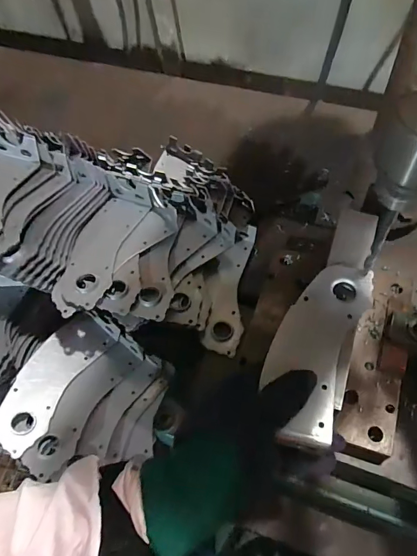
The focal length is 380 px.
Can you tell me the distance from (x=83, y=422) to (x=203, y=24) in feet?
3.87

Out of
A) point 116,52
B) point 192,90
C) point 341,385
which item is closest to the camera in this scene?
point 341,385

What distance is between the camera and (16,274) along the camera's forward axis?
41.7 centimetres

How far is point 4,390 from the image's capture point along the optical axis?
1.448ft

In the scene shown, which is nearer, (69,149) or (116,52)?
(69,149)

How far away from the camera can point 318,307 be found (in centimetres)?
34.6

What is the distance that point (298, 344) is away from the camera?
0.33m

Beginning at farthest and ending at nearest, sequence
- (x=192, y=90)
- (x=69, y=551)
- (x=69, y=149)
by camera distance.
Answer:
(x=192, y=90) > (x=69, y=149) > (x=69, y=551)

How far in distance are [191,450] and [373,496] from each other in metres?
0.24

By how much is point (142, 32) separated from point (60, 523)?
4.811 ft

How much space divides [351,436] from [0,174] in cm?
49.4

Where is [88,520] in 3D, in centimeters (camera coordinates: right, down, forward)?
(-7.3, 15.0, 23.4)

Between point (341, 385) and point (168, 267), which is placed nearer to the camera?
point (341, 385)

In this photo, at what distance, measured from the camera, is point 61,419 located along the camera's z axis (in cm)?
44.6

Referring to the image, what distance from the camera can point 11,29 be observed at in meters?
1.49

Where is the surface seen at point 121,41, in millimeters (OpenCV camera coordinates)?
(-275, -764, 1300)

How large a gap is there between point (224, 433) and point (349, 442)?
16.5 cm

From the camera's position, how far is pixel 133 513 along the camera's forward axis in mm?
235

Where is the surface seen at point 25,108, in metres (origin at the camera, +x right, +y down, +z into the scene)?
(-0.426, -0.394, 0.949)

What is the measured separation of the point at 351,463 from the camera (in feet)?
1.24

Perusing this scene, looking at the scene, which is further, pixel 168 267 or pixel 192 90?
pixel 192 90

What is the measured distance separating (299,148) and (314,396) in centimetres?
54.3

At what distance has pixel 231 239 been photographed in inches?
20.04
